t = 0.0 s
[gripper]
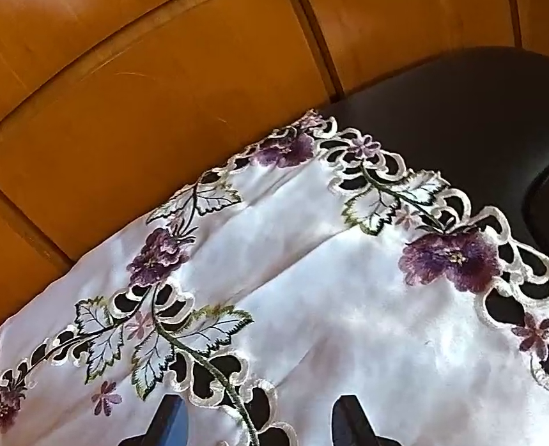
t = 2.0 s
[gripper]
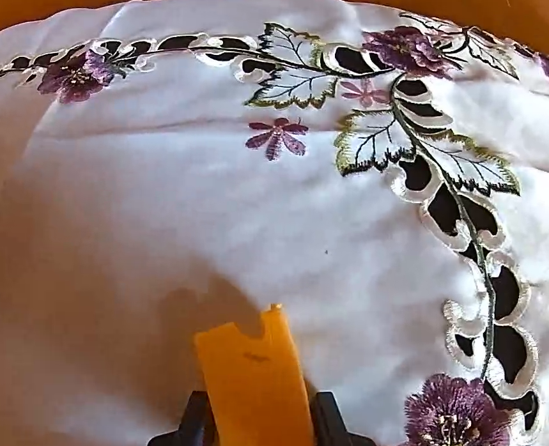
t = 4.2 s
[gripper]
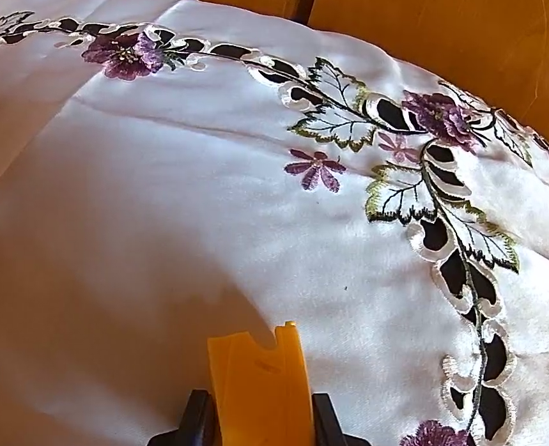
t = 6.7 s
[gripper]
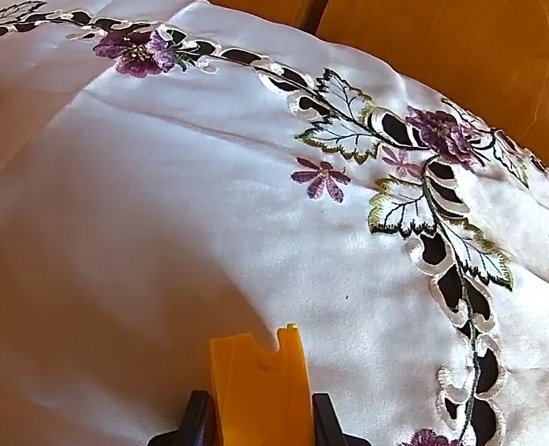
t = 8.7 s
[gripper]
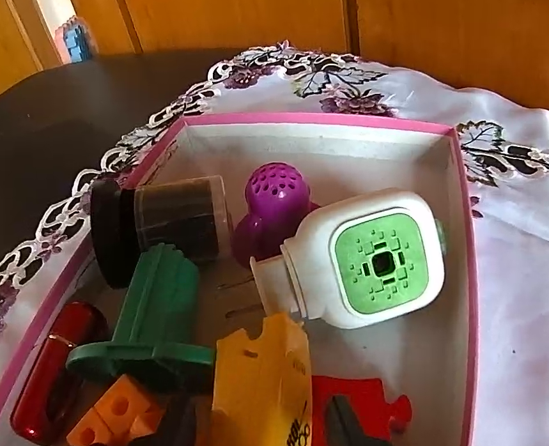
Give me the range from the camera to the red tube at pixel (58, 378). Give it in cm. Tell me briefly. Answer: It's 14.6 centimetres away.
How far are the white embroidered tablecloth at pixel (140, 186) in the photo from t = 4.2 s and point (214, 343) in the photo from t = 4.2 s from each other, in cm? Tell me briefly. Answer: The distance is about 8.1 centimetres.
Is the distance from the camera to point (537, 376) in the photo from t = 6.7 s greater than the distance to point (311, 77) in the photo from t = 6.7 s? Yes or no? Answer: no
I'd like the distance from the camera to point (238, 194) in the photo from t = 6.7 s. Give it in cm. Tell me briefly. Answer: Point (238, 194) in the photo from t = 6.7 s sits about 17.1 centimetres away.
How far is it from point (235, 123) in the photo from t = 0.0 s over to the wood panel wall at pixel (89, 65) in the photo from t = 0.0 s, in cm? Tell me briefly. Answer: My estimate is 17.3 centimetres.
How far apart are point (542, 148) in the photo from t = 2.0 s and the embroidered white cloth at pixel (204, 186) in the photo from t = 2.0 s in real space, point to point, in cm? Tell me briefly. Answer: About 19.0 centimetres apart.
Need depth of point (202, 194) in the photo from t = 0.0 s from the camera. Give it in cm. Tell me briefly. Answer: 36.3 centimetres from the camera.
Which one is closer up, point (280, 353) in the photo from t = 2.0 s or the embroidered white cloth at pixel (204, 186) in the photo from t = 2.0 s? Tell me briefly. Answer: The closer one is point (280, 353) in the photo from t = 2.0 s.
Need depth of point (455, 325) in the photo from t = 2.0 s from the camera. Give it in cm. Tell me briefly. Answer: 13.0 centimetres.
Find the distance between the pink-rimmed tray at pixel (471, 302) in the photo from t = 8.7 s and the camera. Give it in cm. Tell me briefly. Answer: Roughly 13.7 centimetres.
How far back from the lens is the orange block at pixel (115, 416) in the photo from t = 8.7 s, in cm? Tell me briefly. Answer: Its depth is about 12.7 centimetres.
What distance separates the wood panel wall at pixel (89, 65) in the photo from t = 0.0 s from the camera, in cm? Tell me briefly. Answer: Close to 33.7 centimetres.
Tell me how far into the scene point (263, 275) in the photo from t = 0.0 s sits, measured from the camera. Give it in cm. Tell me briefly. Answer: 26.7 centimetres, roughly.
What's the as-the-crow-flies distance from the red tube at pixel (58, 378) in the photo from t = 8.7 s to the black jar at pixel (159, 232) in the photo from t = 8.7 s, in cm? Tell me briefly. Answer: Approximately 8.2 centimetres.
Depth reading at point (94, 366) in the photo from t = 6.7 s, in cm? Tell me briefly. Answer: Depth: 10.9 centimetres.
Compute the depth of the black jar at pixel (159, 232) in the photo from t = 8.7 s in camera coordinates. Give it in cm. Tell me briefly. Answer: Depth: 17.4 centimetres.
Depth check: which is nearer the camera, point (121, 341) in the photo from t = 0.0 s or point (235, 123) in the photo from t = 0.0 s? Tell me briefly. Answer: Point (121, 341) in the photo from t = 0.0 s.
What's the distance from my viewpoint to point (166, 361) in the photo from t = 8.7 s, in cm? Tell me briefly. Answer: 13.3 centimetres from the camera.
